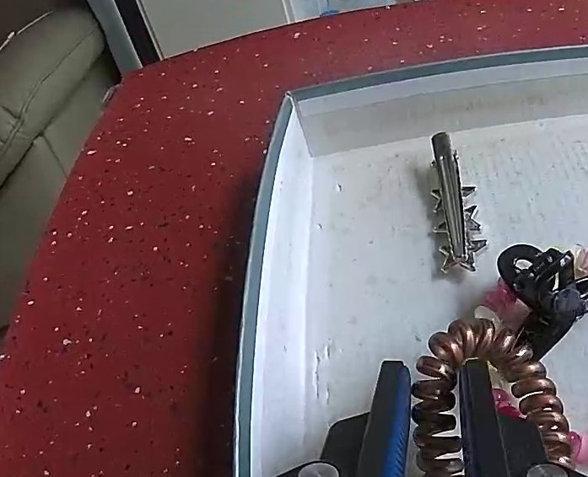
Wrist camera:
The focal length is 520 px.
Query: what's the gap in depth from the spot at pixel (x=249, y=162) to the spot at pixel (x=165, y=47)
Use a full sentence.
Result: The front-to-back separation from the spot at pixel (x=249, y=162) back to the spot at pixel (x=165, y=47) is 65.5 centimeters.
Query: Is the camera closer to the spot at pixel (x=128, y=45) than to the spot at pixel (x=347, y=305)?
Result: Nope.
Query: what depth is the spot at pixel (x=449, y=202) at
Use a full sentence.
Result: In this image, the depth of the spot at pixel (x=449, y=202) is roughly 18.1 centimeters.
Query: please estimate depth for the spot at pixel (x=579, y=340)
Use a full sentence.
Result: By my estimate, the spot at pixel (x=579, y=340) is 13.5 centimeters from the camera.
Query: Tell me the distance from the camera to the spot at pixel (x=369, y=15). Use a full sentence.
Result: Seen from the camera, the spot at pixel (x=369, y=15) lies at a depth of 32.6 centimeters.
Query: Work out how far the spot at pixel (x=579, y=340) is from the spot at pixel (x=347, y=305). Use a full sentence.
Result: The distance from the spot at pixel (x=579, y=340) to the spot at pixel (x=347, y=305) is 7.8 centimeters.
